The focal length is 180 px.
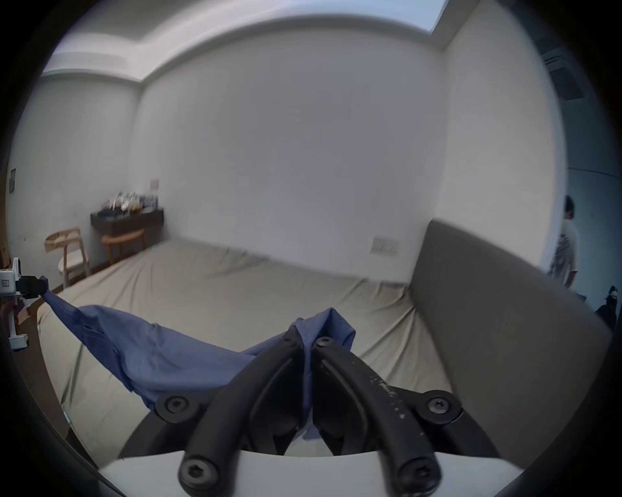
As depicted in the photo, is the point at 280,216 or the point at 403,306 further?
the point at 280,216

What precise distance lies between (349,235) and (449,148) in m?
0.903

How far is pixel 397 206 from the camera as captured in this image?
1.063m

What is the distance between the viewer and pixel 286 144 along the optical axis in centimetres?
107.2

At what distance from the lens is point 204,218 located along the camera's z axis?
135.5cm

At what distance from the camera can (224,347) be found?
0.559 metres

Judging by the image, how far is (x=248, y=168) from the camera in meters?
1.165

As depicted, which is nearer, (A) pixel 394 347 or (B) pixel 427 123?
(A) pixel 394 347

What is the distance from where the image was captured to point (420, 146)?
2.986ft

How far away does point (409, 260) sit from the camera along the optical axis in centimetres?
114.4

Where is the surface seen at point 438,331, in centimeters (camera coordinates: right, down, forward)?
(57.1, 37.0, 64.1)

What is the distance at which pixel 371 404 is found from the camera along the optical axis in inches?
1.72

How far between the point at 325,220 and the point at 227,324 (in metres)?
0.838

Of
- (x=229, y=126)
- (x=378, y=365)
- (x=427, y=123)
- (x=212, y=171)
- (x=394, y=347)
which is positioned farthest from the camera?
(x=212, y=171)

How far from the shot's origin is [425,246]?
100.3 centimetres

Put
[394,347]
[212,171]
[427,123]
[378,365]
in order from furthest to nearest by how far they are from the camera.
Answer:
1. [212,171]
2. [427,123]
3. [394,347]
4. [378,365]

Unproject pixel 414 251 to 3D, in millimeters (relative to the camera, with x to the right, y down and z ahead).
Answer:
(701, 16, 1120)

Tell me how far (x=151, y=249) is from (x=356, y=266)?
159.7 centimetres

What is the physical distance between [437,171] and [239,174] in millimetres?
1349

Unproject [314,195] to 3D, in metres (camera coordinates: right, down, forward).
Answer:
(0.018, -0.346, 1.146)

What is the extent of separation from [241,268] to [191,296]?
1.340 ft

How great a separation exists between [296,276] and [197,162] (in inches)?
48.06

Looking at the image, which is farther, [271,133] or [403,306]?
[271,133]
